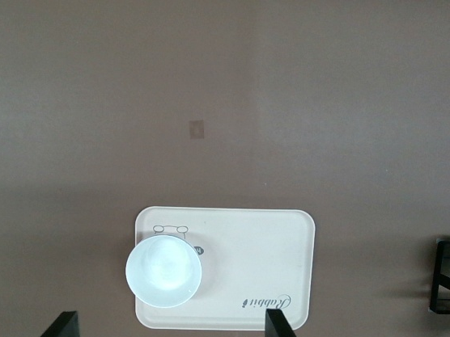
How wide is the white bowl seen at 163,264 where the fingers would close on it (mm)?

about 117 mm

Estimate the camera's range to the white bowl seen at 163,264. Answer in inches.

about 20.9 in

